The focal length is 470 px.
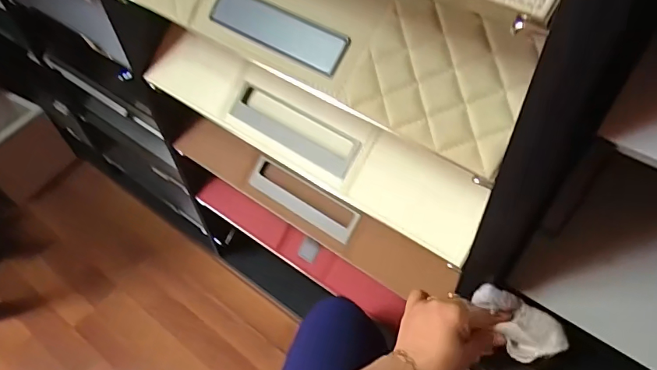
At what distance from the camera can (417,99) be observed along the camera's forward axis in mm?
426

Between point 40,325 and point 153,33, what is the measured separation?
85.5cm

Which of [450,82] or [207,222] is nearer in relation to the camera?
[450,82]

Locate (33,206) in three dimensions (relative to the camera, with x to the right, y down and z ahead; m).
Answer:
(-0.783, 0.059, 1.292)

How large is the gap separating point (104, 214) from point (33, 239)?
0.582ft

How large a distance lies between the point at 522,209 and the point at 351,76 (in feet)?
0.662

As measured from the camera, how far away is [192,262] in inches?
46.72

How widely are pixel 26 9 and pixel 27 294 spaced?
69.1 centimetres

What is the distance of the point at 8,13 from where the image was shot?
92.2 cm

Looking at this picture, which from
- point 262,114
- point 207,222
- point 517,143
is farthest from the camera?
point 207,222

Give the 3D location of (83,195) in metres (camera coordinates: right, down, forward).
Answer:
(-0.683, 0.031, 1.352)

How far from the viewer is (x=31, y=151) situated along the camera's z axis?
1.300 m

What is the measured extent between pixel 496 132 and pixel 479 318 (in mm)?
189

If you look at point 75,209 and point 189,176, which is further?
point 75,209

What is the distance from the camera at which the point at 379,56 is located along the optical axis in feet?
1.465

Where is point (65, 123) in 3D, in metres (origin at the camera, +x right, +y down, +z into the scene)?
(-0.714, -0.167, 1.327)

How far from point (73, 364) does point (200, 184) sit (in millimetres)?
561

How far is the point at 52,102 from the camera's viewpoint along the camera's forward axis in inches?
50.69

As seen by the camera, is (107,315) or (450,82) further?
(107,315)

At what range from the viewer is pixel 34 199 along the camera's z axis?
1299mm

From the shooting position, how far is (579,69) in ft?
0.950

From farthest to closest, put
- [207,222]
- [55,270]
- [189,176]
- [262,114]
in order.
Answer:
[55,270], [207,222], [189,176], [262,114]

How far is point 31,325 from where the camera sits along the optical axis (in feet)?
3.806
